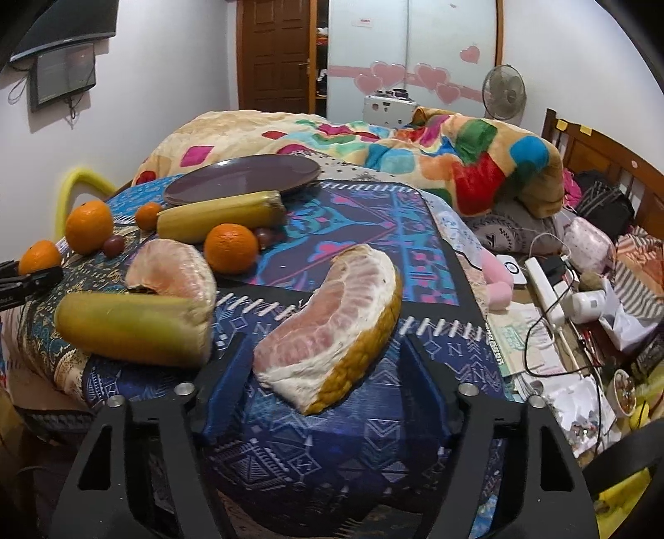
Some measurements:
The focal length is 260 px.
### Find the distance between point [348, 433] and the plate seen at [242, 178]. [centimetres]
31.0

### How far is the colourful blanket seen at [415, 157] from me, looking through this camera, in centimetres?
54.3

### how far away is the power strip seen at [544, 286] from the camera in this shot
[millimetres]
384

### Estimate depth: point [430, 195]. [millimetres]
489

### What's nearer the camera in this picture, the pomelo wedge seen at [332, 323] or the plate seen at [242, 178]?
pomelo wedge

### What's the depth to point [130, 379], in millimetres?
99

